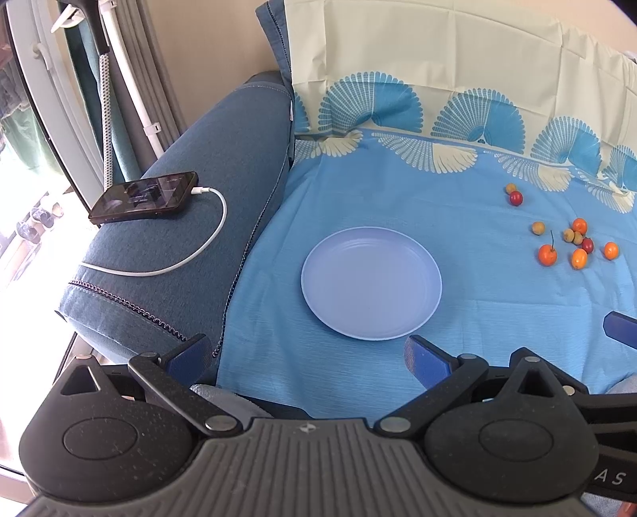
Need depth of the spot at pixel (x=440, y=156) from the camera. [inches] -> 23.5 in
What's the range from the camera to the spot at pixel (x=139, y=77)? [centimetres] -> 63.7 cm
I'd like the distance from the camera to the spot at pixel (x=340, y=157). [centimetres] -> 60.6 cm
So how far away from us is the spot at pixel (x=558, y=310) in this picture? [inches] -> 13.1 in
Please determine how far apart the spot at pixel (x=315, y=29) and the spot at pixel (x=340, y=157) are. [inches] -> 12.5 in
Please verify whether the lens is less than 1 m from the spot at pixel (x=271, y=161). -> yes
